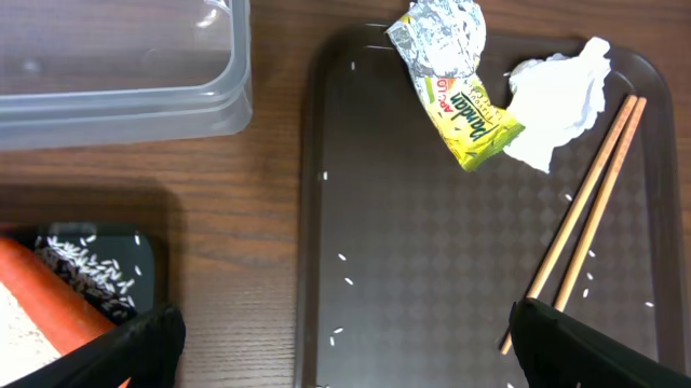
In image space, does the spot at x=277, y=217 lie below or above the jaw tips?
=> above
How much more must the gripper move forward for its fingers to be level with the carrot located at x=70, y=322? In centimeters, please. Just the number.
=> 8.2
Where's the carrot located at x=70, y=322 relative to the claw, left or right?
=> left
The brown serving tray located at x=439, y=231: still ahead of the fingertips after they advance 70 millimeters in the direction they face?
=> yes
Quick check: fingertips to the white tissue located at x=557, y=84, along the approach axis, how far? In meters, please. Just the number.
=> 0.205
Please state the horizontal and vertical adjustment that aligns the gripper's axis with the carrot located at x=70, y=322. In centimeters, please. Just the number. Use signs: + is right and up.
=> -16.6, -8.9
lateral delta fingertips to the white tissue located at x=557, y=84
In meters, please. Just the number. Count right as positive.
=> 0.160
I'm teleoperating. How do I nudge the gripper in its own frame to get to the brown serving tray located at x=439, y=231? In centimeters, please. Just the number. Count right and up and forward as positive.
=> 7.0, -7.0, 15.6
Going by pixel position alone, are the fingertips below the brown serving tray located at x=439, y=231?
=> yes
